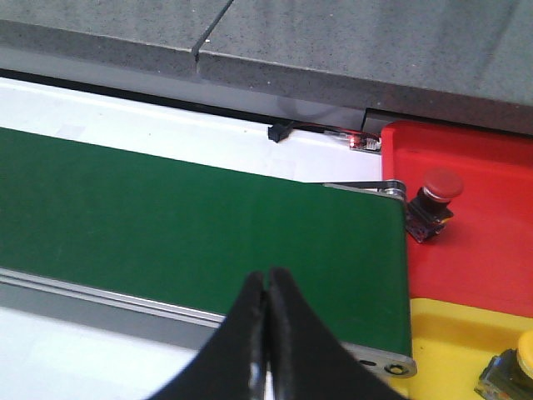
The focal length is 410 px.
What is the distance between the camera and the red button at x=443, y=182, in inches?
Measured from the camera, the red button at x=443, y=182 is 15.4 inches away.

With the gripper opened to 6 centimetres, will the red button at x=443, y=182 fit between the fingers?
Yes.

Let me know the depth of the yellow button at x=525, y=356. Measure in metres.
Measured from the camera, the yellow button at x=525, y=356 is 0.282 metres away.

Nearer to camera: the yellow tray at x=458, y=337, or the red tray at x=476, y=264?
From the camera's viewpoint, the closer of the yellow tray at x=458, y=337 and the red tray at x=476, y=264 is the yellow tray.

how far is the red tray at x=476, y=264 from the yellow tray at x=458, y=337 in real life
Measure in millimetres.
The segment joining the yellow tray at x=458, y=337 and the red tray at x=476, y=264 has a length of 97 millimetres.

